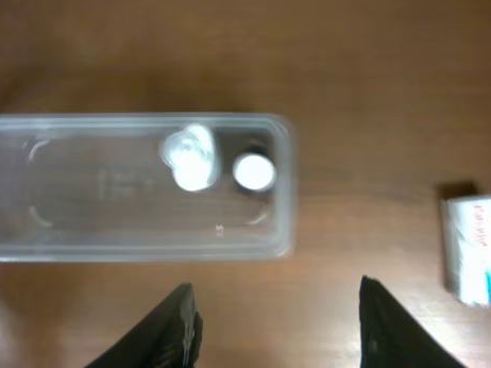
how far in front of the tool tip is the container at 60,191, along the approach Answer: Only counting the approach direction, the container at 60,191 is forward of the fingertip plane by 29.2 cm.
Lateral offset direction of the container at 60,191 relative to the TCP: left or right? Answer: Compared with the jaws, the container at 60,191 is off to the left.
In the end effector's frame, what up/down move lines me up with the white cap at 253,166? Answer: The up/down offset of the white cap at 253,166 from the tool axis, in the gripper's frame, is 4.6 cm down.
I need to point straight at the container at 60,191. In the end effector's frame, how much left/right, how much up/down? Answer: The sideways and vertical offset from the gripper's axis to the container at 60,191 is 24.6 cm to the left and 11.8 cm down.
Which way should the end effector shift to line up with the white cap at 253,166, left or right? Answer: For alignment with the white cap at 253,166, the direction of travel is left.
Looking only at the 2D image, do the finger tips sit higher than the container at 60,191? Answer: No.
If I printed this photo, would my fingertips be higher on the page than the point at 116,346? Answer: Yes.
